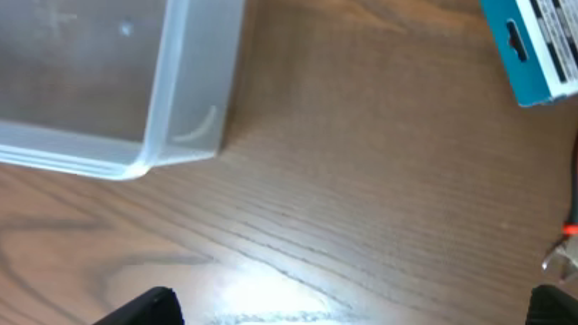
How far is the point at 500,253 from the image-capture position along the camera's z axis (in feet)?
0.883

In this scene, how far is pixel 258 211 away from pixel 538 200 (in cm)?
17.8

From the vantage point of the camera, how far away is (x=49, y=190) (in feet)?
1.188

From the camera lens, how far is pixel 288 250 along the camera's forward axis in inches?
12.13

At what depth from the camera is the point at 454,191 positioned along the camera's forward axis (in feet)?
0.909

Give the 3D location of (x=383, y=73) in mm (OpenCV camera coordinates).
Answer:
(61, -57, 290)

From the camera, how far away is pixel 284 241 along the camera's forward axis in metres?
0.309

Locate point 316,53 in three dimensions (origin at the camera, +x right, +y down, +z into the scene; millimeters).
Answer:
(19, -72, 303)

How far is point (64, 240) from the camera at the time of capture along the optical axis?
1.175 ft

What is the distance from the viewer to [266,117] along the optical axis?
12.31 inches

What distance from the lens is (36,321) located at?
1.199 ft

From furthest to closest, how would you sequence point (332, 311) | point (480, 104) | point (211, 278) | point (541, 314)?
1. point (211, 278)
2. point (332, 311)
3. point (480, 104)
4. point (541, 314)

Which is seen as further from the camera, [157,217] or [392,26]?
[157,217]

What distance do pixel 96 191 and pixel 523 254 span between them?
0.293 metres

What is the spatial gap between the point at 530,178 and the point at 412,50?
108 mm

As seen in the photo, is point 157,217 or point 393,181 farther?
point 157,217

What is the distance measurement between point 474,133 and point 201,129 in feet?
0.548
